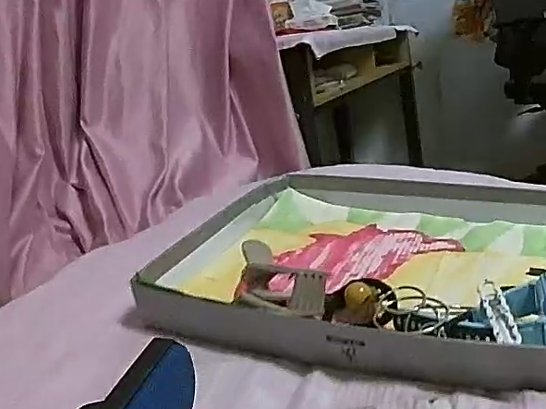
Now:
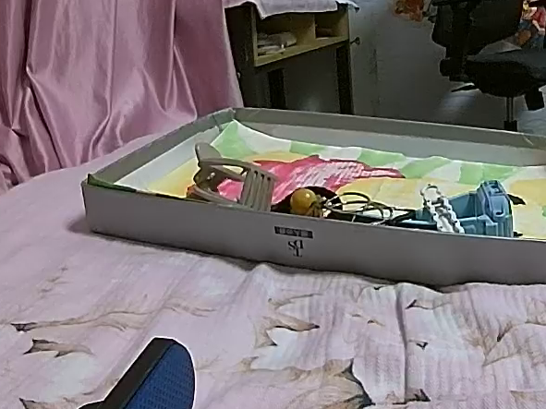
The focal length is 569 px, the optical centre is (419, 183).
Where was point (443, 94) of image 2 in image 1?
[510, 117]
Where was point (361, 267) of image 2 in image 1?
[417, 372]
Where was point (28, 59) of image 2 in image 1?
[81, 113]
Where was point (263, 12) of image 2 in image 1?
[319, 51]
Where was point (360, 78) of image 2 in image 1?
[425, 103]
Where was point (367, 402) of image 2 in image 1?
out of view
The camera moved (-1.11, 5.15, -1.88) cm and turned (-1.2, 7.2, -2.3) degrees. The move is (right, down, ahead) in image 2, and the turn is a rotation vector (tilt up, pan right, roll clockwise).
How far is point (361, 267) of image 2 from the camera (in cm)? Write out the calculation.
Same point in image 1: (417, 372)
Lens distortion: too large to triangulate
Depth by eye ~ 32.2 cm
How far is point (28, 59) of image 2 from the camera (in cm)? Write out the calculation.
Same point in image 1: (81, 113)
Lens distortion: too large to triangulate
Depth by eye ~ 83.1 cm
